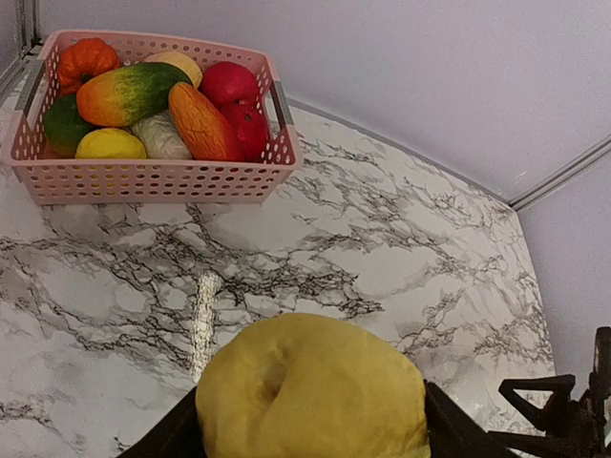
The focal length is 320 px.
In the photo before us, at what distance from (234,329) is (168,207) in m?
0.148

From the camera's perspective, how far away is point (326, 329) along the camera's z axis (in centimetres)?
8.2

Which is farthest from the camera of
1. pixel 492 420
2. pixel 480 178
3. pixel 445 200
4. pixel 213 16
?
pixel 480 178

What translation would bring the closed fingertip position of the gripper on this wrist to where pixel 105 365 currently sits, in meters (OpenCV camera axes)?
(-0.183, 0.062, 0.136)

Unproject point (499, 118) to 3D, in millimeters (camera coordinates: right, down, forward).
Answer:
(387, -240, 556)

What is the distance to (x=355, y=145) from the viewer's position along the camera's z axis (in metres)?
0.531

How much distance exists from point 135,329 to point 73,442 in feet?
0.404

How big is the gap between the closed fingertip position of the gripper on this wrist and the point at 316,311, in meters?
0.266

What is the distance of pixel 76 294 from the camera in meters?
0.242

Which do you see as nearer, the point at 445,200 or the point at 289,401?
the point at 289,401

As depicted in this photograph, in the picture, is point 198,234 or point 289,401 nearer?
point 289,401

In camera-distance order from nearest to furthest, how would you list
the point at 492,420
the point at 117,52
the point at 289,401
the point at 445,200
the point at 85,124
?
the point at 289,401, the point at 85,124, the point at 117,52, the point at 492,420, the point at 445,200

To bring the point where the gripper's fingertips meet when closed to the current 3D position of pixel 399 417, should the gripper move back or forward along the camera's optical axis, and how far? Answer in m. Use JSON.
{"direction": "back", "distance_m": 0.025}

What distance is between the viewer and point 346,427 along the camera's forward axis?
62mm

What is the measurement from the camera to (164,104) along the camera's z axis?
283mm

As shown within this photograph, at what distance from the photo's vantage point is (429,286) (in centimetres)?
46.6

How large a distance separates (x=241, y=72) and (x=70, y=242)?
282mm

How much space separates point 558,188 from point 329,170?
0.693m

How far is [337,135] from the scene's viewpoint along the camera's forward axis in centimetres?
51.9

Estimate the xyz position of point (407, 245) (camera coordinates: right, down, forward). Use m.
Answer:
(0.147, 0.015, 0.481)

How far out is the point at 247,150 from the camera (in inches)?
13.60

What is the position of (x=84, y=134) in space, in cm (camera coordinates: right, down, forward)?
(-22.7, -10.2, 25.7)

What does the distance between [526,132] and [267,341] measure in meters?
0.744

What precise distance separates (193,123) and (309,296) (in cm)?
22.2

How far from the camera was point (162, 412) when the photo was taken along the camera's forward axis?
0.774 feet

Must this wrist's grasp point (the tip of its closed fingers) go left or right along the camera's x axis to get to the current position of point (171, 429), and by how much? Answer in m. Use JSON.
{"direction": "left", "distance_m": 0.036}

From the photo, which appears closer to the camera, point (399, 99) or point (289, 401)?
point (289, 401)
